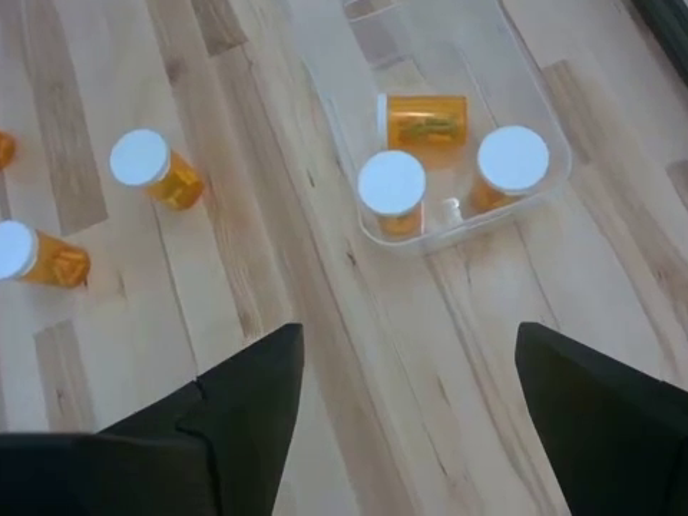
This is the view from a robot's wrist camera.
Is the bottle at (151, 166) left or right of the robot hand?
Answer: With the gripper as reference, the bottle at (151, 166) sits to the left.
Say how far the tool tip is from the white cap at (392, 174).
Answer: Measured from the fingertips, the white cap at (392, 174) is 0.214 meters away.
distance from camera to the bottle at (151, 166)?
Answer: From where the picture was taken, the bottle at (151, 166) is about 0.340 meters away.
